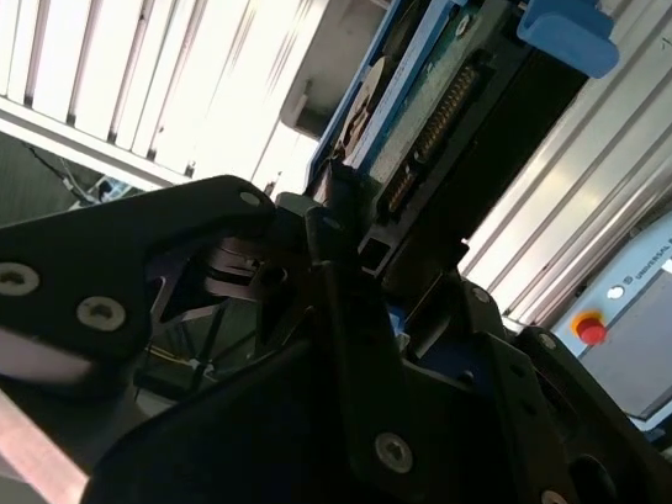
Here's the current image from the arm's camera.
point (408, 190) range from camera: 11.8 cm.
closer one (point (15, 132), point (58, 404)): Point (58, 404).
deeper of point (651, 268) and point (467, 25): Point (651, 268).
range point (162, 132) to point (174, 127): 1.6 cm.
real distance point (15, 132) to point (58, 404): 51.8 cm.
